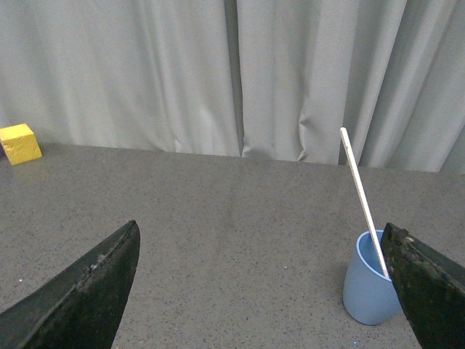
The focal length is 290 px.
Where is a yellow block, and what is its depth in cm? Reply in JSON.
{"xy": [19, 142], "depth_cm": 60.7}
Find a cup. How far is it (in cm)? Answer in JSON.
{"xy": [367, 287], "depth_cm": 32.4}
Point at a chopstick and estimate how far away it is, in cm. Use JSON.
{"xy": [361, 192], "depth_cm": 32.1}
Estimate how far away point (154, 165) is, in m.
0.66
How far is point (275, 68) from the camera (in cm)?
58.7
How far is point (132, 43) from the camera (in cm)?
56.5
